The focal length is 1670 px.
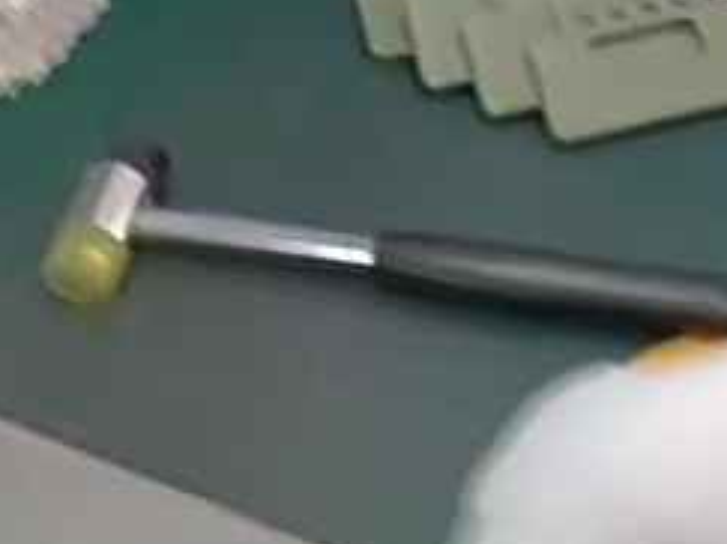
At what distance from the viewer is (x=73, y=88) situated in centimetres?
65.9

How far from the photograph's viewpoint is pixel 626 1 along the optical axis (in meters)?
0.619

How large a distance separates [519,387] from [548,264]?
0.043 metres

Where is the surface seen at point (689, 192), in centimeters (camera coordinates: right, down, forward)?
(11.8, -2.8, 60.1)

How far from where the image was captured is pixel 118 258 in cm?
57.2

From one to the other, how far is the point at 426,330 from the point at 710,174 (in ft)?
0.397

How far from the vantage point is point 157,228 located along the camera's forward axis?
23.06 inches

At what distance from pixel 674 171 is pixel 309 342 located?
0.144 meters

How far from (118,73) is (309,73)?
0.071 meters

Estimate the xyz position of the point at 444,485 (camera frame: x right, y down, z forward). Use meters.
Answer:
(0.028, 0.073, 0.580)

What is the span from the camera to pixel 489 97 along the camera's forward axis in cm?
61.9

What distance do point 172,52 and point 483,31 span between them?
123mm

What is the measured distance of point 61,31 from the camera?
2.183 feet

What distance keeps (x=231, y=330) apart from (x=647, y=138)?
16.2cm

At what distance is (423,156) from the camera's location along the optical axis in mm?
619

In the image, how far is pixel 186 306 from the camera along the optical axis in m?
0.595

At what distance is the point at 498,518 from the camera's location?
1.410 ft

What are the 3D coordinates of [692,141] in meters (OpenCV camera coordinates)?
(0.120, -0.047, 0.604)
